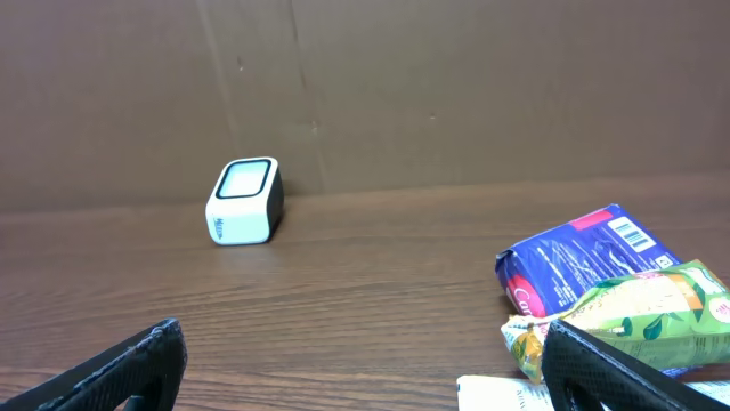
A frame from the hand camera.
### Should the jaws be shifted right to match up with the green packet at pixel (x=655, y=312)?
yes

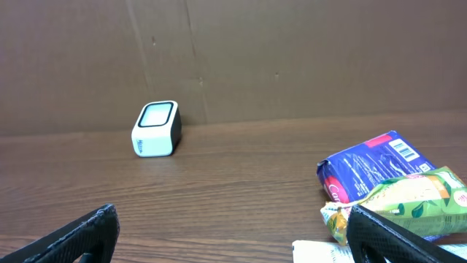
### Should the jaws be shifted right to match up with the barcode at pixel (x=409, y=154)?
yes

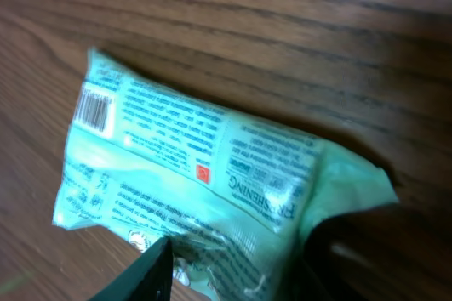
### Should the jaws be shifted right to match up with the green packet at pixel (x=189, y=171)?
no

